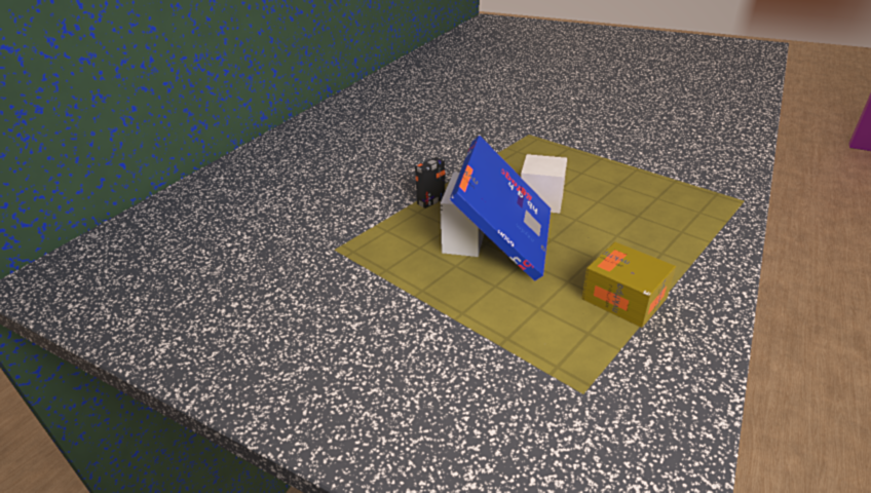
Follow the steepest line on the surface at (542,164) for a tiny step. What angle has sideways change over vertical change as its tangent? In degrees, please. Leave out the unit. 90
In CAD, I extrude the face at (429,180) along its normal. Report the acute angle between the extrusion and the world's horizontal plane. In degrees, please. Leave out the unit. 0
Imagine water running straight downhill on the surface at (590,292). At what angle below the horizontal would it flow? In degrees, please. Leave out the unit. 90
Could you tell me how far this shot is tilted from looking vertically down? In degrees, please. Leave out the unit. 54
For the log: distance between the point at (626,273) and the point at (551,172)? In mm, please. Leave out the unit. 206
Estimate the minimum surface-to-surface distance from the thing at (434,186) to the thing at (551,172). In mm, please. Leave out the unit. 104
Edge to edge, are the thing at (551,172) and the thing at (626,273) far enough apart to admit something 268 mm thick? no
